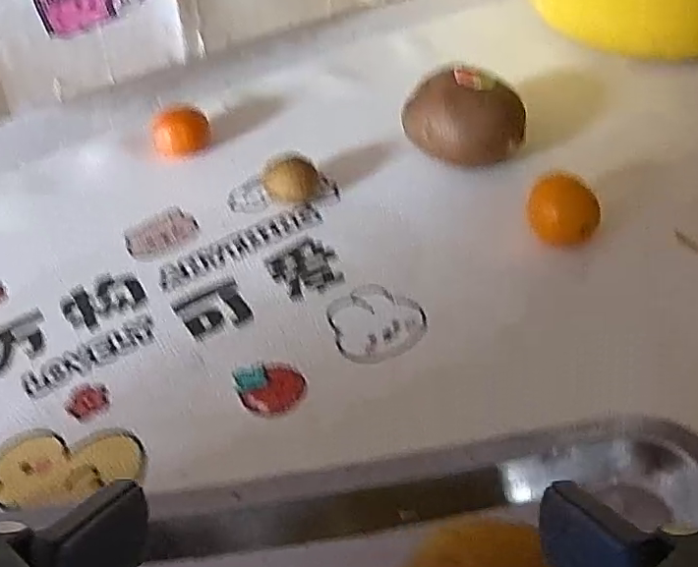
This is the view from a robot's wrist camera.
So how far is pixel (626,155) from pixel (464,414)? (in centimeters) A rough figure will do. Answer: That's roughly 20 centimeters.
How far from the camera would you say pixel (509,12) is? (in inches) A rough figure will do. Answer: Depth: 21 inches.
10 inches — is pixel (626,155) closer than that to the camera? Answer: no
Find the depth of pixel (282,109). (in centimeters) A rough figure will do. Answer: 46 centimeters or so.
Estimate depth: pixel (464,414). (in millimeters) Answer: Roughly 273 millimeters.
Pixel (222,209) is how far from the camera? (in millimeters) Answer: That's 388 millimeters.
